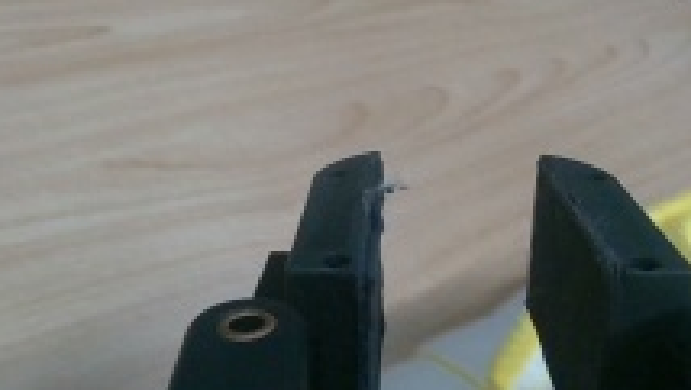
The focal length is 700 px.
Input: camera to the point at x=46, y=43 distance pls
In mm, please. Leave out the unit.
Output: 232
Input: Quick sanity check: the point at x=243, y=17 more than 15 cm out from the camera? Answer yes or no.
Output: yes
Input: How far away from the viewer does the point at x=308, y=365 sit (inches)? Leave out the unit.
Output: 2.7
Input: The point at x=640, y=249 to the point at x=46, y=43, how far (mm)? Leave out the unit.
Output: 211
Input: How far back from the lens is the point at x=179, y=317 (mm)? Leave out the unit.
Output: 186
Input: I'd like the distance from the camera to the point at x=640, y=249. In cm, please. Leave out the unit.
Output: 7.3
